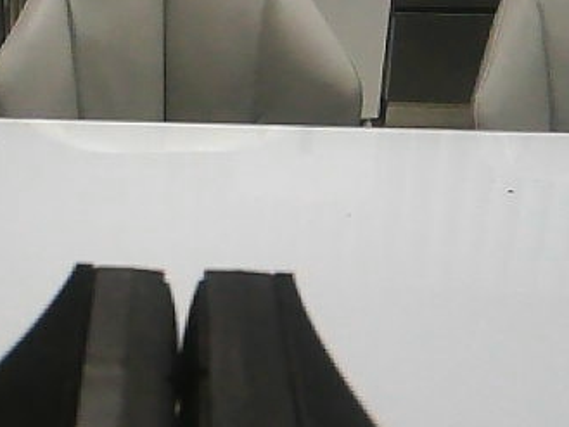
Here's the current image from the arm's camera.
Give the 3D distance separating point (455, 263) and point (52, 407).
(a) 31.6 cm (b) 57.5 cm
b
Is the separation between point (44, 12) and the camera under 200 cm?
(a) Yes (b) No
a
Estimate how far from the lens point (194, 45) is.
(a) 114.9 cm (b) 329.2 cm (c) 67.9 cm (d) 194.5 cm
a
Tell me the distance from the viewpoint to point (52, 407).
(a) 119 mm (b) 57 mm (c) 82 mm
c
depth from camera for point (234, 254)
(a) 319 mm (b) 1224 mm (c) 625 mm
c
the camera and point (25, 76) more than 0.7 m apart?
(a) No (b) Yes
b
